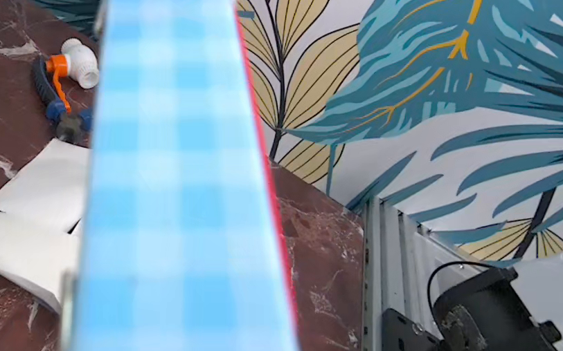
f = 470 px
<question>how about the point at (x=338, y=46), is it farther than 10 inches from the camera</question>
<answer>Yep.</answer>
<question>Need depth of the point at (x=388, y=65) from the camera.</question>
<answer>It's 27.4 inches away.</answer>
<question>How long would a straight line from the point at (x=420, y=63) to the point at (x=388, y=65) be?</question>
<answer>That's roughly 1.5 inches.</answer>
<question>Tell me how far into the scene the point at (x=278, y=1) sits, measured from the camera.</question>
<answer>It's roughly 26.3 inches from the lens.</answer>
